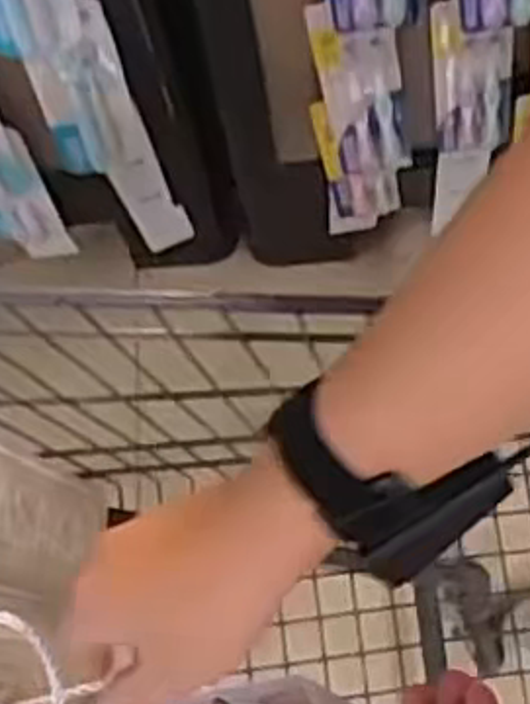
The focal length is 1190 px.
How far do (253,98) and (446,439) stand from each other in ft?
2.72

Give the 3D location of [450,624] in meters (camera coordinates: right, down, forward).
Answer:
(0.123, 0.181, 0.775)

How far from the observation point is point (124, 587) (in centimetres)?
49.0

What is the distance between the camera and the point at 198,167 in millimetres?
1250

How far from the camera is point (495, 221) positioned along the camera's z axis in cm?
38.2

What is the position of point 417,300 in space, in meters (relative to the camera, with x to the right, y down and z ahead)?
(0.052, -0.018, 0.403)

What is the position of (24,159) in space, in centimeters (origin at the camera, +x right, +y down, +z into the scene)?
(-21.7, -17.6, 112.8)

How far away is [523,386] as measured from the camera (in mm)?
406

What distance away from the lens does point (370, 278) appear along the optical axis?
1.40 metres

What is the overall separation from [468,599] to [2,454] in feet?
1.01

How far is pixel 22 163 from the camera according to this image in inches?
44.48

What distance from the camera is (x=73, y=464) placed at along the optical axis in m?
0.81

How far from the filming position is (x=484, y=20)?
896 mm

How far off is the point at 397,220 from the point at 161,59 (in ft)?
1.31

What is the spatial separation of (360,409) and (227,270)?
40.73 inches

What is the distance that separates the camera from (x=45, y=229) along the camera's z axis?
1306 mm
